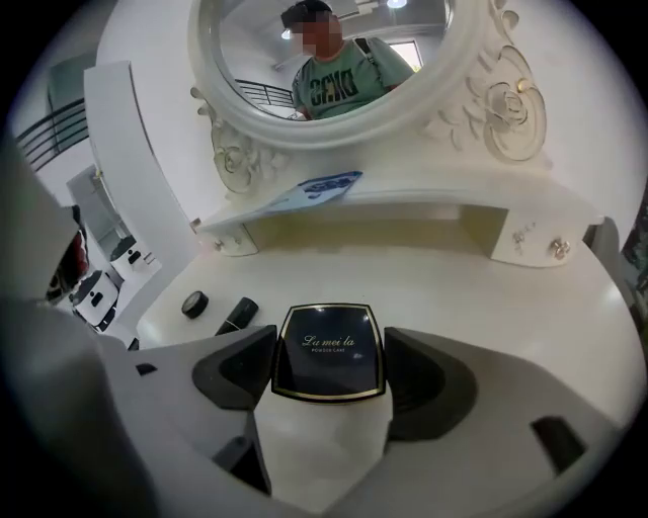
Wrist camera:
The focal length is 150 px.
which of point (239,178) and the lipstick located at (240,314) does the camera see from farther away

My answer is point (239,178).

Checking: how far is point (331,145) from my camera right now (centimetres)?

Around 21.0cm.

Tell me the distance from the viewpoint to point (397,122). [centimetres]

Looks like 15.9cm.

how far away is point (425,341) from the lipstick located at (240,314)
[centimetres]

Approximately 19.1cm.

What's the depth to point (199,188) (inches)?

It's roughly 17.6in from the lens.

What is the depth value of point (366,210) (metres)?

Its depth is about 0.270m.

